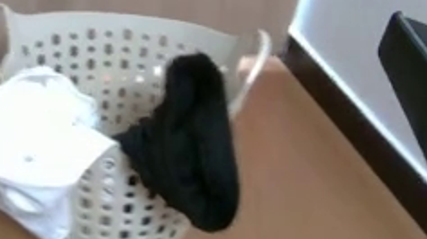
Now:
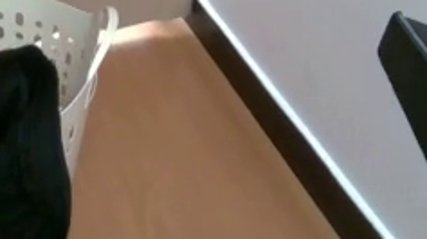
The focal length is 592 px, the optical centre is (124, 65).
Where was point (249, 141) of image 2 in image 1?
[350, 167]
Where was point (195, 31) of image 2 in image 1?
[290, 68]
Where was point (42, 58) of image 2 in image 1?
[211, 64]
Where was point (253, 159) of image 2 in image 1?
[355, 183]
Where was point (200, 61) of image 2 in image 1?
[298, 95]
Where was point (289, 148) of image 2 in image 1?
[389, 174]
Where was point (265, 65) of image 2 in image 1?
[366, 99]
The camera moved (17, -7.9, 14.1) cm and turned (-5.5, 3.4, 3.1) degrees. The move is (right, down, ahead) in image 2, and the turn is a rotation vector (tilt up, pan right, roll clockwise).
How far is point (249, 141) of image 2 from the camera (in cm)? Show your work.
Match in image 1: (350, 167)
Lens distortion: small
Corrected for the turn = (350, 167) rotated by (5.5, -3.4, -3.1) degrees = (312, 97)
Parallax in x = 312 − 249 = 63 px
Pixels from centre = 312 − 124 = 188 px
Depth = (focal length × move right − pixels from centre × move ahead) ÷ parallax = (592 × 17 − 188 × 14.1) ÷ 63 = (10064 − 2650.8) ÷ 63 = 7413.2 ÷ 63 = 117.7 cm
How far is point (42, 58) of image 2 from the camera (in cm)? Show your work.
Match in image 1: (211, 64)
Lens distortion: small
Corrected for the turn = (211, 64) rotated by (5.5, -3.4, -3.1) degrees = (174, 3)
Parallax in x = 174 − 42 = 132 px
Pixels from centre = 174 − 124 = 50 px
Depth = (focal length × move right − pixels from centre × move ahead) ÷ parallax = (592 × 17 − 50 × 14.1) ÷ 132 = (10064 − 705) ÷ 132 = 9359 ÷ 132 = 70.9 cm
